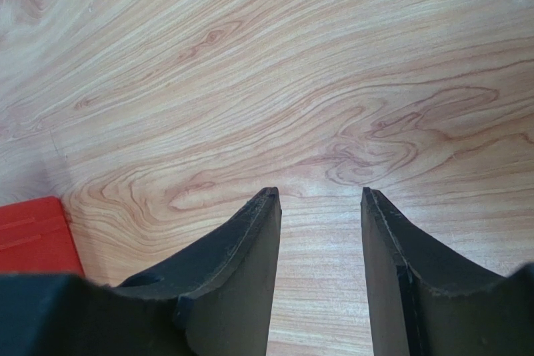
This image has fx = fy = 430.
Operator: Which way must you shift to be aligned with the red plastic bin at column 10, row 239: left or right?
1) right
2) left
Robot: 2
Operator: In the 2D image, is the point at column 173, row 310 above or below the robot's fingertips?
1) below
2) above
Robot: 1
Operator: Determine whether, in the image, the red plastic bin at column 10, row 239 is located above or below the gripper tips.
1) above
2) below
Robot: 2
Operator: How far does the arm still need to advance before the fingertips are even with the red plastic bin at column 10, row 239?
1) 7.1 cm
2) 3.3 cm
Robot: 1
